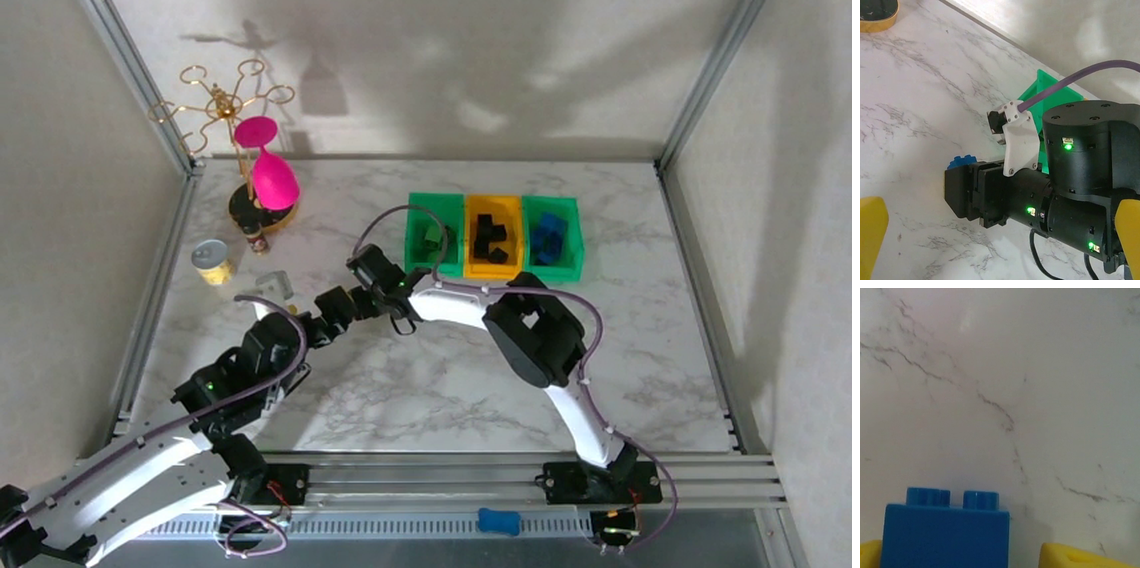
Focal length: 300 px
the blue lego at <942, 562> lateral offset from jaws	5 mm left
